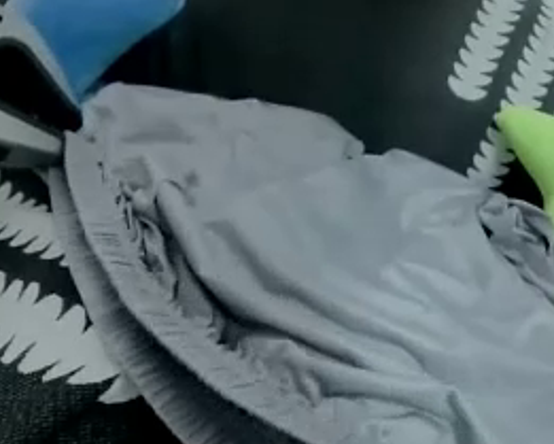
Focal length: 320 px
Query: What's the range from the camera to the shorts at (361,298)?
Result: Roughly 16.9cm from the viewpoint.
